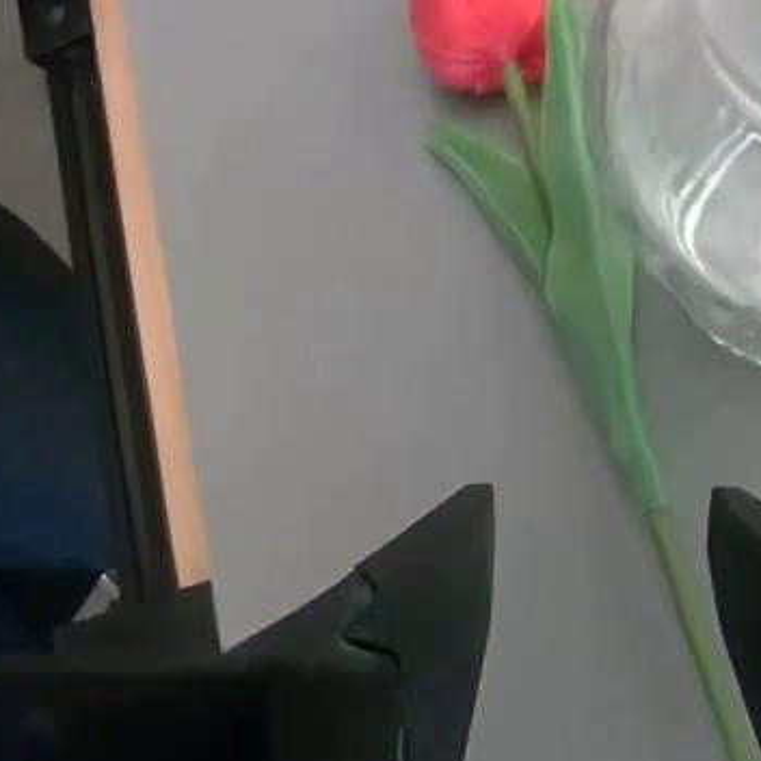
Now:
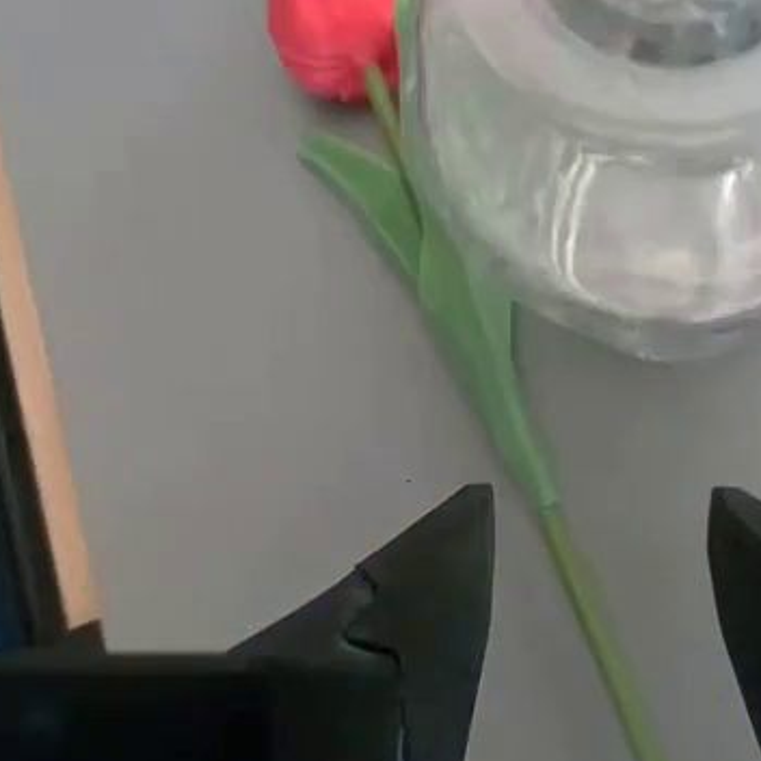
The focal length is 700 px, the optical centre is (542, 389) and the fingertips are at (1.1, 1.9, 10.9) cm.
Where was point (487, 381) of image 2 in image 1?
[608, 378]
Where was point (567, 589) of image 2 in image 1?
[671, 592]
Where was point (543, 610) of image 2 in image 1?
[646, 612]
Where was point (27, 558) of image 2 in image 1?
[142, 520]
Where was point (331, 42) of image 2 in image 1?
[476, 36]
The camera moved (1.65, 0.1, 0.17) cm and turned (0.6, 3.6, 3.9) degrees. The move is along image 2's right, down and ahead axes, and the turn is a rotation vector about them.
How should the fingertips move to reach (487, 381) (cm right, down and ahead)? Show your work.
Match in image 1: (608, 378)
Lens distortion: small
With the camera's turn undone = (608, 378) rotated by (-0.6, -3.6, -3.9) degrees = (563, 382)
Shift in x = 563 − 487 = 76 px
Pixels from centre = 563 − 542 = 21 px
Depth = (focal length × move right − pixels from centre × move ahead) ÷ shift = (700 × 1.65 − 21 × 0.17) ÷ 76 = (1155 − 3.57) ÷ 76 = 1151.43 ÷ 76 = 15.2 cm
Right of the camera = (x − centre x) × depth ÷ focal length = (487 − 542) × 15.2 ÷ 700 = -1.2 cm
Down from the camera = (y − centre y) × depth ÷ focal length = (381 − 389) × 15.2 ÷ 700 = -0.2 cm
Offset = (right, down, depth) − fingertips = (-1.2, -0.2, 15.2) − (1.1, 1.9, 10.9) = (-2.3, -2.1, 4.3) cm
Between the fingers? no
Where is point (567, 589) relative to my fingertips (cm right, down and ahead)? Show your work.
Match in image 1: (671, 592)
Lens distortion: small
With the camera's turn undone = (671, 592) rotated by (-0.6, -3.6, -3.9) degrees = (640, 590)
Shift in x = 640 − 567 = 73 px
Pixels from centre = 640 − 542 = 98 px
Depth = (focal length × move right − pixels from centre × move ahead) ÷ shift = (700 × 1.65 − 98 × 0.17) ÷ 73 = (1155 − 16.66) ÷ 73 = 1138.34 ÷ 73 = 15.6 cm
Right of the camera = (x − centre x) × depth ÷ focal length = (567 − 542) × 15.6 ÷ 700 = 0.6 cm
Down from the camera = (y − centre y) × depth ÷ focal length = (589 − 389) × 15.6 ÷ 700 = 4.5 cm
Offset = (right, down, depth) − fingertips = (0.6, 4.5, 15.6) − (1.1, 1.9, 10.9) = (-0.5, 2.6, 4.7) cm
Between the fingers? no
